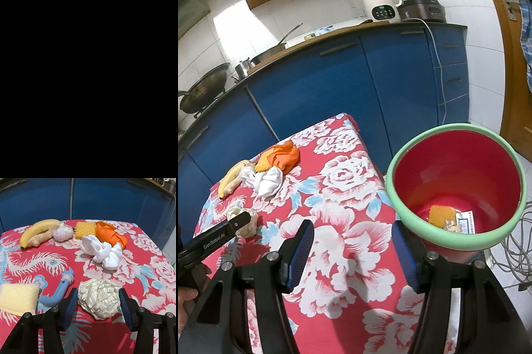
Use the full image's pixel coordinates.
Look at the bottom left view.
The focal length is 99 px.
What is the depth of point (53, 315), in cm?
6.8
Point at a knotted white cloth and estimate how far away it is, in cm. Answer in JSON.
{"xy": [101, 251], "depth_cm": 17.5}
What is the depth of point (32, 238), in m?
0.194
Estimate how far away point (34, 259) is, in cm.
18.5
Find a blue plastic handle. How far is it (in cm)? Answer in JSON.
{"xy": [58, 294], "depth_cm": 13.2}
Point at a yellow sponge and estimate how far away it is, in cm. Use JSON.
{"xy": [83, 230], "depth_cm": 24.8}
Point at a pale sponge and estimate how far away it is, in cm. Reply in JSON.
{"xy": [17, 299], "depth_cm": 10.4}
